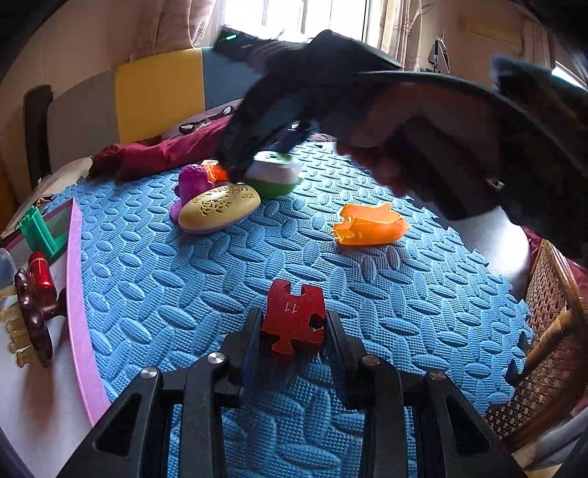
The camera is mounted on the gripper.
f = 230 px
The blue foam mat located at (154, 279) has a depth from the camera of 5.7 inches.
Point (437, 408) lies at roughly 1.9 inches from the camera.
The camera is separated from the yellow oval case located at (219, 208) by 6.8 inches.
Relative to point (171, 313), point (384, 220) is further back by 2.2 inches.
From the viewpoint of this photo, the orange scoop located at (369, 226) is 6.9 inches away.
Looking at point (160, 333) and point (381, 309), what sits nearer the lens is point (160, 333).
